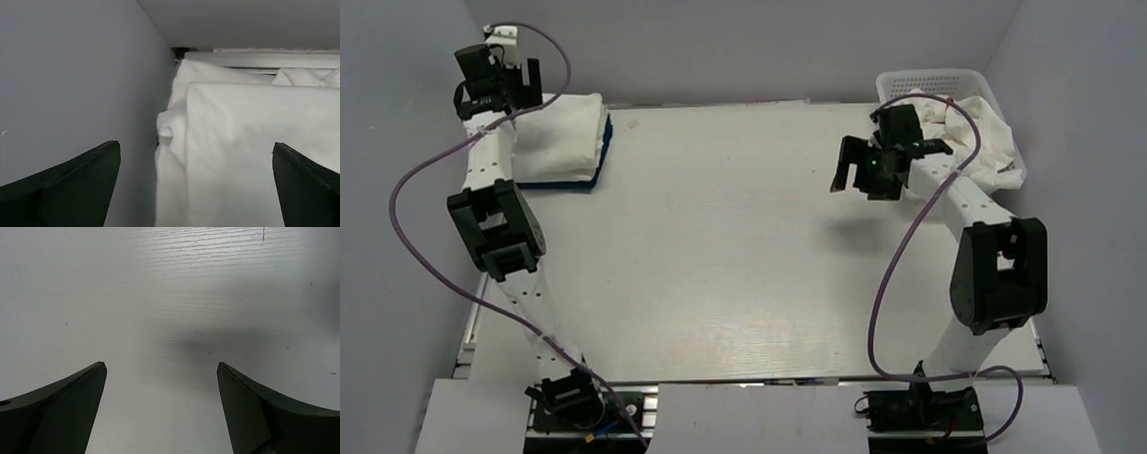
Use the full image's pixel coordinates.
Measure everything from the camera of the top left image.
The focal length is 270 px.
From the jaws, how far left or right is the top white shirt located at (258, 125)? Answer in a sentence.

The horizontal offset in the image from the tool tip to the top white shirt located at (258, 125) is 56 mm to the right.

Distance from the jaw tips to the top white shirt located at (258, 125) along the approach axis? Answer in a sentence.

In the gripper's forward direction, the gap from the tips to the top white shirt located at (258, 125) measures 77 mm.

